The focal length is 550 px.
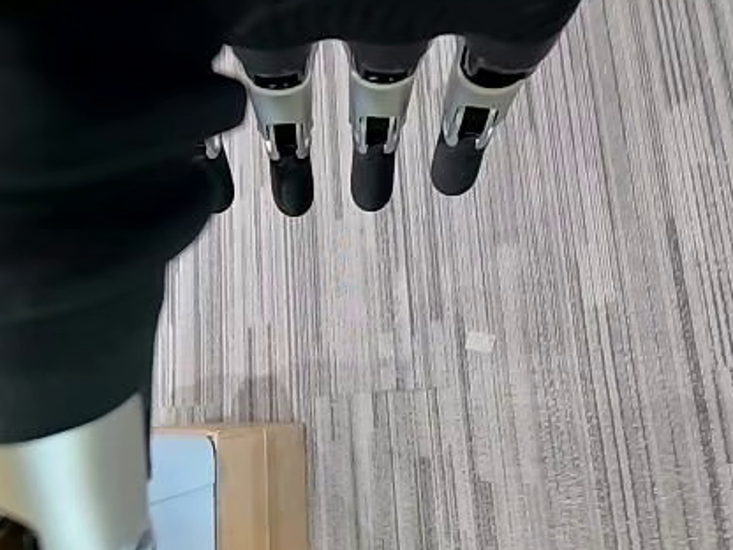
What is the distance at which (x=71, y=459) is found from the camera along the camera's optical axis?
2.43 inches

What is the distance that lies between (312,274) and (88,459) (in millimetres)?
781

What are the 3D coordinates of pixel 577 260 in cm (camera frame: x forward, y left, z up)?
(57.7, -21.5, 1.5)

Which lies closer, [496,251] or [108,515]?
[108,515]

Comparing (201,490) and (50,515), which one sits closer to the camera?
(50,515)

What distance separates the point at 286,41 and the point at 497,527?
65.0 centimetres

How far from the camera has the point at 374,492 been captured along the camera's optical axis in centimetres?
74.8

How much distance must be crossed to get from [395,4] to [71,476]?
0.07 meters

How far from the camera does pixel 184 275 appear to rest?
109.3cm

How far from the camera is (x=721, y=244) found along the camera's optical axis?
49.6 cm

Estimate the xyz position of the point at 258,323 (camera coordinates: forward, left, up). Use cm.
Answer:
(93.0, 18.3, -8.2)

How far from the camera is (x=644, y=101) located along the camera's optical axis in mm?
541

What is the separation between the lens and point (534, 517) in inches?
23.56

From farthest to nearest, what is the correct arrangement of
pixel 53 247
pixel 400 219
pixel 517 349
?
1. pixel 400 219
2. pixel 517 349
3. pixel 53 247

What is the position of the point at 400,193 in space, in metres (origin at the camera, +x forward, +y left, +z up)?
(0.732, -0.045, 0.107)

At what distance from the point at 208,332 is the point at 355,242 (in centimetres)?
39.8

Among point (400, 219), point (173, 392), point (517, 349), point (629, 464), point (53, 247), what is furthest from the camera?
point (173, 392)

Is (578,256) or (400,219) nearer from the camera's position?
(578,256)

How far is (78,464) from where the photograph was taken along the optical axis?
0.06 meters

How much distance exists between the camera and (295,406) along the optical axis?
86.3 centimetres

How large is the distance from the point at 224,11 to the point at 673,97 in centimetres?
57.0

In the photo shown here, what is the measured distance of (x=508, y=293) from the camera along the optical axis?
2.061 ft

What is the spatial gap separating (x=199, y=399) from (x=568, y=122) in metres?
0.80
